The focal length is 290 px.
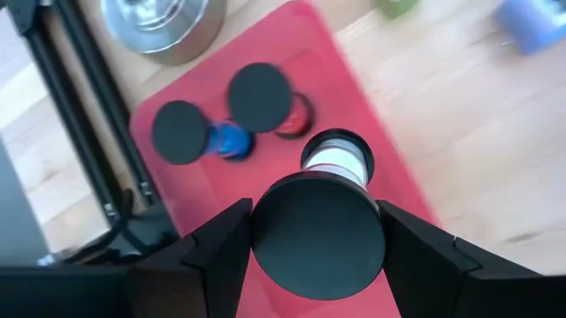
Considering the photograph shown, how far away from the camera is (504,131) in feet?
0.79

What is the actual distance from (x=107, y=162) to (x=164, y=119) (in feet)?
0.60

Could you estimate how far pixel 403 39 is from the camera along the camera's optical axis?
0.26 meters

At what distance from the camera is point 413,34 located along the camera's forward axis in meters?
0.26

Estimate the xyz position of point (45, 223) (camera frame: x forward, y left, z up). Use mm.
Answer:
(369, 313, -81)

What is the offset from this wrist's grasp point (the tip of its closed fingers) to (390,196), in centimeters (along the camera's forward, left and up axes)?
(15.4, -8.7, -1.3)

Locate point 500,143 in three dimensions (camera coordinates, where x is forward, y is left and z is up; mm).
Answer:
(242, -184, 16)

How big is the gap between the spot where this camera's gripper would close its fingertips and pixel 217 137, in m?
0.13

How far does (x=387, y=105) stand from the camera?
0.26 metres

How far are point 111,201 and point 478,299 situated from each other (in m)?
0.35

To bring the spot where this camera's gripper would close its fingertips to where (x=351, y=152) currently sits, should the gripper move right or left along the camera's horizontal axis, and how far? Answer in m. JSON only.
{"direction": "right", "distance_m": 0.021}

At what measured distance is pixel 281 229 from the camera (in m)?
0.09

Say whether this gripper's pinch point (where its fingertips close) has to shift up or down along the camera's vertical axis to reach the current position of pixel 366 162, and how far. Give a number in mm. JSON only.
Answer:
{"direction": "up", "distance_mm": 18}

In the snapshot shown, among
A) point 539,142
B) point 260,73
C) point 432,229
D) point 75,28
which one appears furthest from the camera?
point 75,28

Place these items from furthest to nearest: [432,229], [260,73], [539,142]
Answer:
[539,142] > [260,73] > [432,229]

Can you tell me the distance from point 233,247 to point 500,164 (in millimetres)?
258

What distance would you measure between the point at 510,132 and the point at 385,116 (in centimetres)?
10.3

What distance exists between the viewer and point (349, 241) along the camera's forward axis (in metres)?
0.08

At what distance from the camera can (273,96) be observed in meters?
0.18

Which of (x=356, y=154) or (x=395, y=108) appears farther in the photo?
(x=395, y=108)

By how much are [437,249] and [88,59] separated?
39.1cm

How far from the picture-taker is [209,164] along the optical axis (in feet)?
1.01

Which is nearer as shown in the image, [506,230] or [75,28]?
[506,230]

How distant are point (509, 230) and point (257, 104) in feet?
0.78

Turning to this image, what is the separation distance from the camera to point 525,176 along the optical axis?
23.8 cm

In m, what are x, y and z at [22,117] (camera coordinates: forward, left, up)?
(0.374, 0.347, 0.058)
